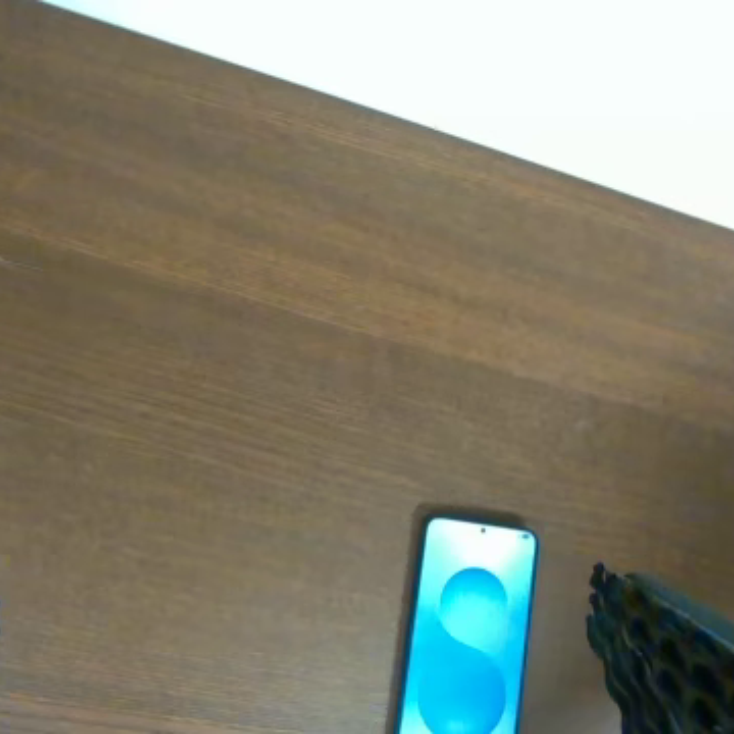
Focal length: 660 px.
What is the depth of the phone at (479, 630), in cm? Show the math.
Actual size ~ 7.7 cm
Endpoints: (408, 623), (527, 636)
Size in the image = sqrt((527 - 408)**2 + (636 - 623)**2) = 120 px
Depth = focal length * actual size / size in the image = 660 * 7.7 / 120 = 42.4 cm
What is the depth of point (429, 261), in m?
0.439
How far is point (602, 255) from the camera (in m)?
0.464
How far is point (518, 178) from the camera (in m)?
0.460
